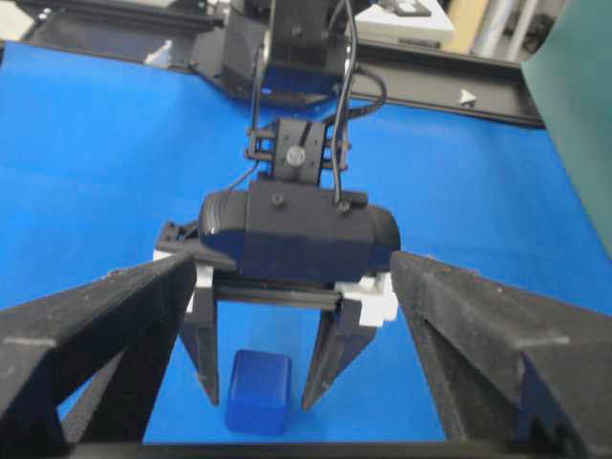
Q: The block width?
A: About 3.8 centimetres.
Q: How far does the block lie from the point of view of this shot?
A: About 39.7 centimetres.
